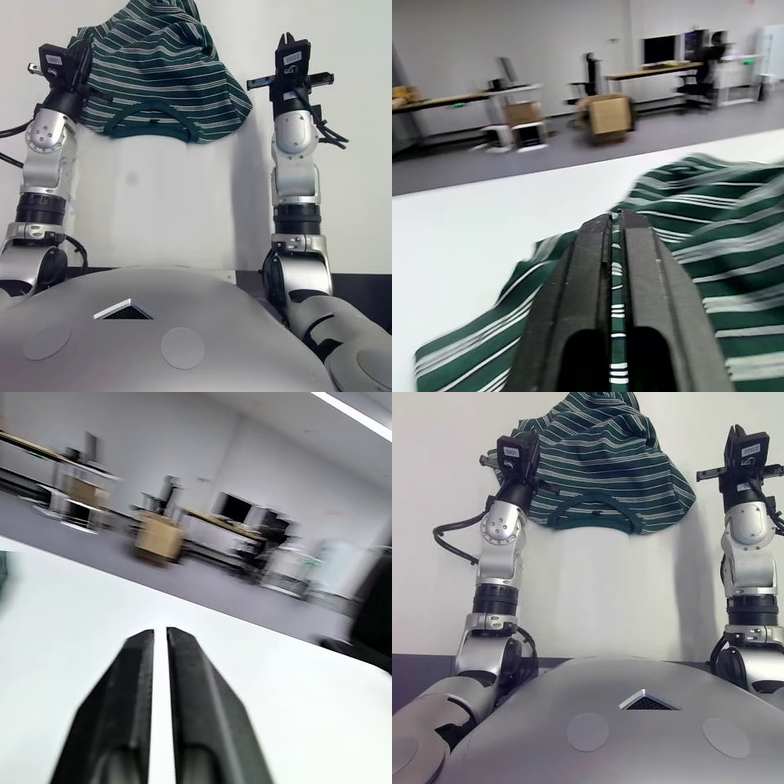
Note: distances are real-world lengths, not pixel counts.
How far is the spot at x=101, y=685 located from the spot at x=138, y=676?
1.0 cm
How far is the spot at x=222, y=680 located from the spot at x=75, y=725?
3.9 cm
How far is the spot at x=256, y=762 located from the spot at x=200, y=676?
2.2 cm
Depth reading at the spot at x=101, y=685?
6.2 cm
